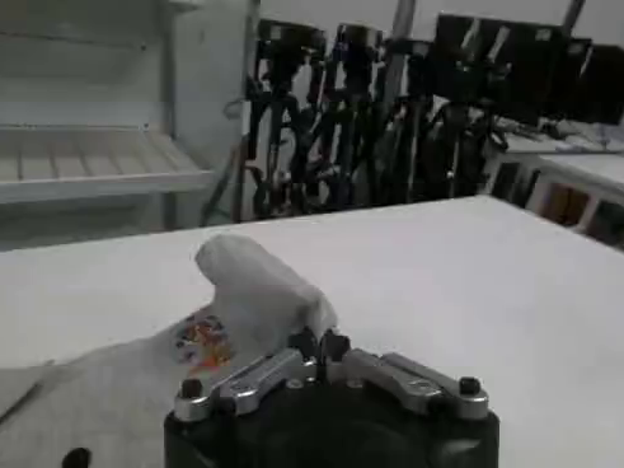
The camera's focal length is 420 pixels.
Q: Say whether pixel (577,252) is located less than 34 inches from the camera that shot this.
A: yes
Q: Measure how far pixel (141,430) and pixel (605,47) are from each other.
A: 88.4 inches
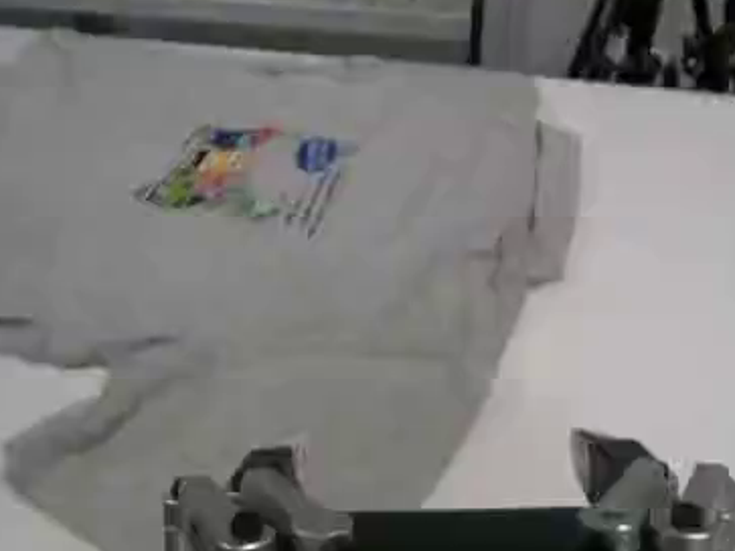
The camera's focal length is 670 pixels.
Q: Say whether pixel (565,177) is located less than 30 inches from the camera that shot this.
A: yes
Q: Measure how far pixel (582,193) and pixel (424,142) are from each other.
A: 5.1 inches
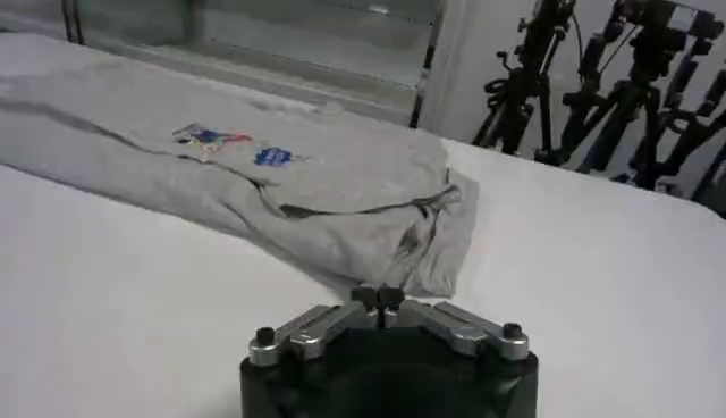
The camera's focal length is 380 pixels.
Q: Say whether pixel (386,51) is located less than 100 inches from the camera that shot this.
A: yes
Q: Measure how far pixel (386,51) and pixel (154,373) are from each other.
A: 49.8 inches
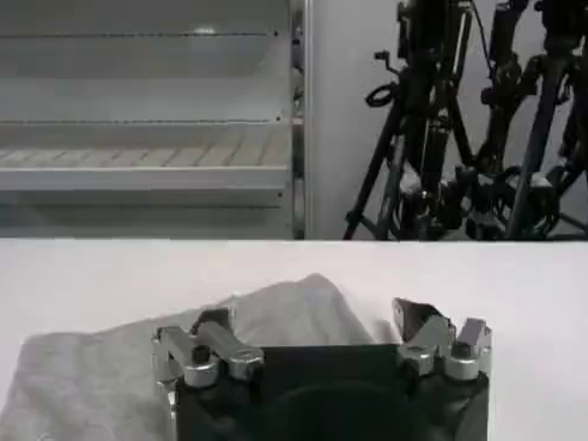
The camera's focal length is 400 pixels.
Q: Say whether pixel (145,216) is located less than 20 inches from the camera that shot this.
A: no
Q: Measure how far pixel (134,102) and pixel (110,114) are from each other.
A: 2.9 inches
